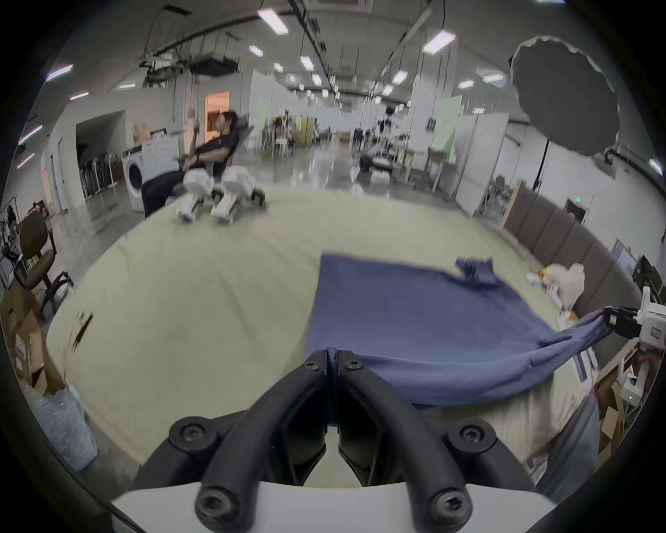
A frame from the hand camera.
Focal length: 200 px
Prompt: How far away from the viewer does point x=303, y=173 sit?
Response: 336.5 centimeters

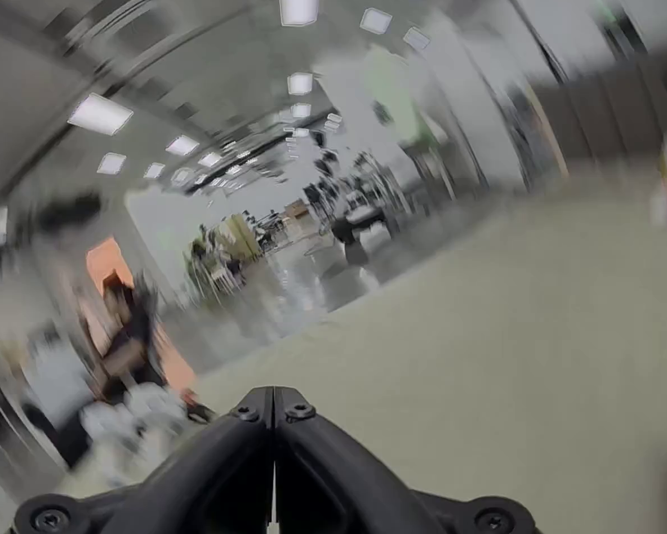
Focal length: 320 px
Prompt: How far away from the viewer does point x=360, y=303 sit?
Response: 97.8 centimeters

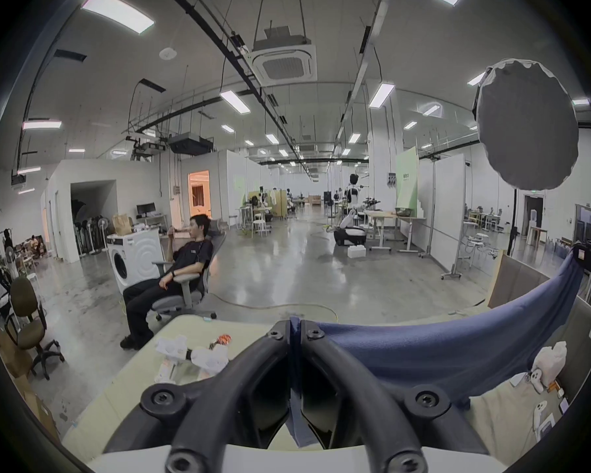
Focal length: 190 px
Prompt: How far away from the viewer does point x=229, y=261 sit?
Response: 332.7 centimeters

